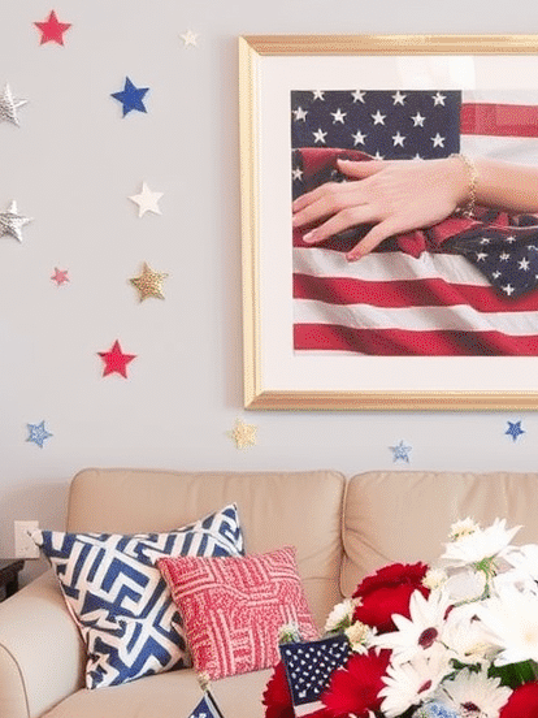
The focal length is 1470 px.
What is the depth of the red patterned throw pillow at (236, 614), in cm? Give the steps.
Edges: (181, 621), (303, 587)
Actual span ≈ 28.5 cm
Apparent span = √((303 − 181)² + (621 − 587)²) = 127 px
Depth = focal length × actual span / apparent span = 1470 × 28.5 / 127 = 329.9 cm
